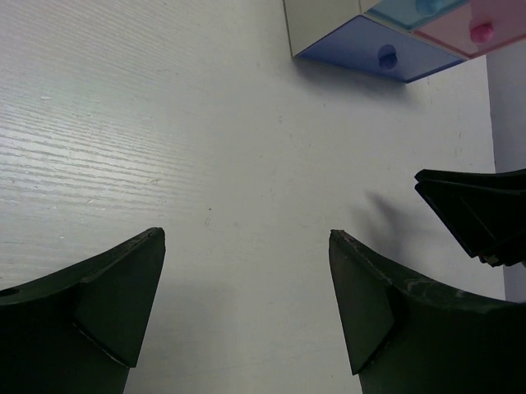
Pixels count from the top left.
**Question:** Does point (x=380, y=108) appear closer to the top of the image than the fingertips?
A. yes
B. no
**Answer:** A

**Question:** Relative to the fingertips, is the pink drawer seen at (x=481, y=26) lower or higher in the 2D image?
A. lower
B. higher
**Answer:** B

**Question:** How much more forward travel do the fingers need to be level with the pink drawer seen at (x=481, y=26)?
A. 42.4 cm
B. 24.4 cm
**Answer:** B

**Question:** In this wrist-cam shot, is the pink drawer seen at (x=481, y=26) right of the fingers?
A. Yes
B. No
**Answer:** A

